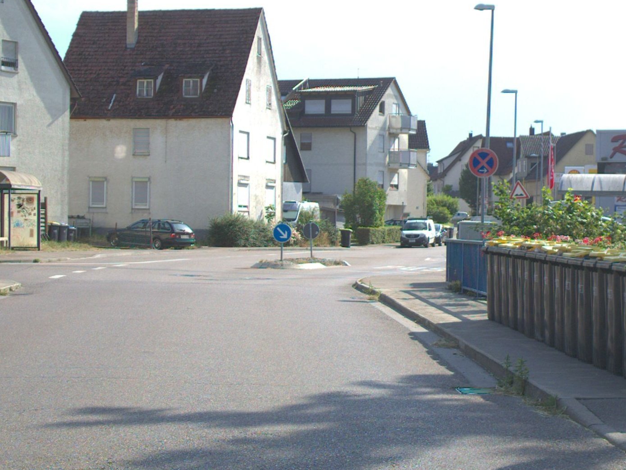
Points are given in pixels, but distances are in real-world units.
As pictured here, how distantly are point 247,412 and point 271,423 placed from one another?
67 cm

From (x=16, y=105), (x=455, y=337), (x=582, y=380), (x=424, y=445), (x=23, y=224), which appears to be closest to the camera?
(x=424, y=445)

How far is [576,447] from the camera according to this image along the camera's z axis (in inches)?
412

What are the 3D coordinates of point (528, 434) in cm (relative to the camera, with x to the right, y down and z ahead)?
(154, 142, 1105)

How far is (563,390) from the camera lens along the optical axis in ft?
42.6

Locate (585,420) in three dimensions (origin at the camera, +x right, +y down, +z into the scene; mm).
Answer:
(2036, 1378, 11568)

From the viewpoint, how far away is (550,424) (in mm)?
11681

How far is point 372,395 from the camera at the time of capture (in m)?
13.4

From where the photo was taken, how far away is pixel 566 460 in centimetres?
992

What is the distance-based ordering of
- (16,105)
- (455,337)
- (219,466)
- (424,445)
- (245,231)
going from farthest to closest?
(245,231)
(16,105)
(455,337)
(424,445)
(219,466)

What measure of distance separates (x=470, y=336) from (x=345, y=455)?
29.0 ft

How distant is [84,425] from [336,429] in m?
1.83

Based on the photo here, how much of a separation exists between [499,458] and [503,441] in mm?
720

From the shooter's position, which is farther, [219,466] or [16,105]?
[16,105]

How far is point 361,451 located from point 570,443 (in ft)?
5.25

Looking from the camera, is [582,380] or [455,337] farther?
[455,337]

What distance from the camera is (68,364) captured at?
15203 mm

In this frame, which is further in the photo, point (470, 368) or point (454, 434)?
point (470, 368)

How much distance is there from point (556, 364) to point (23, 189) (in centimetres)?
4112

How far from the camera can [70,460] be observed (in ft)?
31.7

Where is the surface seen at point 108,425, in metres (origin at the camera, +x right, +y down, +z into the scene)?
(-1.45, 1.35, 11.01)

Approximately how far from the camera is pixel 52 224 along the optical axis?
178ft

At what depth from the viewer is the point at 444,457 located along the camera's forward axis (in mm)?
9982
